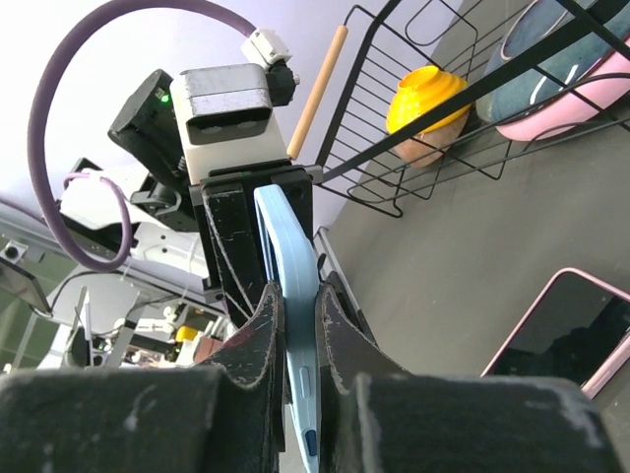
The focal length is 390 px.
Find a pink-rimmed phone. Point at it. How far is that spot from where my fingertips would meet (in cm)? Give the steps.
Where the fingertips would meet: at (305, 292), depth ≈ 14.9 cm
Pink-rimmed phone: at (572, 335), depth ≈ 28.0 cm
Ahead = object depth - fingertip depth = 28.0 - 14.9 = 13.1 cm
Right of the fingertips ≈ 19.3 cm
Down from the fingertips ≈ 5.0 cm
Total distance = √(ahead² + right² + down²) = √(13.1² + 19.3² + 5.0²) = 23.9 cm
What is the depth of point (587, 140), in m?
0.352
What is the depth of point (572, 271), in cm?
29.9
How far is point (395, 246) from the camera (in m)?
0.583
